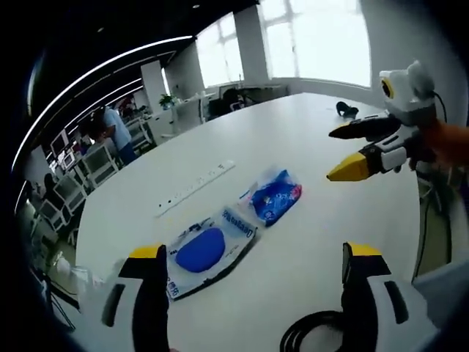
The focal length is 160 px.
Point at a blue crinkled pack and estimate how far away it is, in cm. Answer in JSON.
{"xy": [271, 201], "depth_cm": 33.5}
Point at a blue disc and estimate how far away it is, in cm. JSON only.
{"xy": [202, 252], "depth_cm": 25.9}
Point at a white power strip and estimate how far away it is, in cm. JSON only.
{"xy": [227, 165], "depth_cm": 50.1}
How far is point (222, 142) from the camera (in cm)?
65.5
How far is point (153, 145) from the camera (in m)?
2.531
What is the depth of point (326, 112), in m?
0.848
